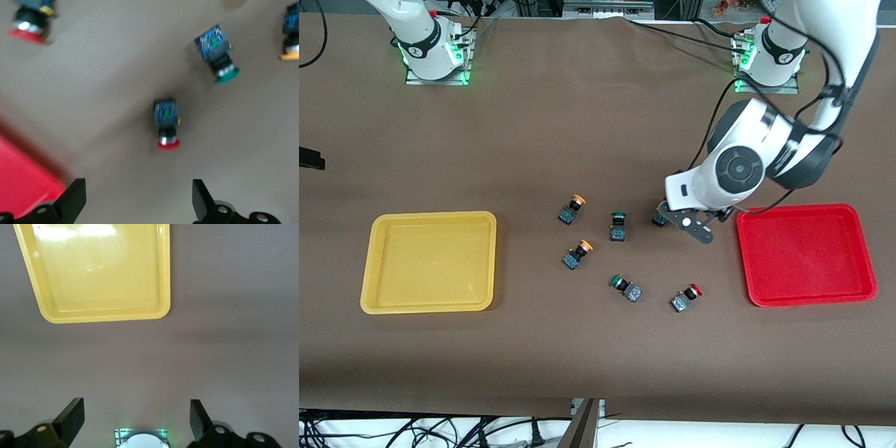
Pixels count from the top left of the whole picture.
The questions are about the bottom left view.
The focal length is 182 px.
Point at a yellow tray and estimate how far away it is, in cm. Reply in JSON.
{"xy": [108, 314], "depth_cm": 47.1}
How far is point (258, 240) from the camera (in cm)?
41.7
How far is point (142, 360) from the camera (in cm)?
54.9
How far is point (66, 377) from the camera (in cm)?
57.8
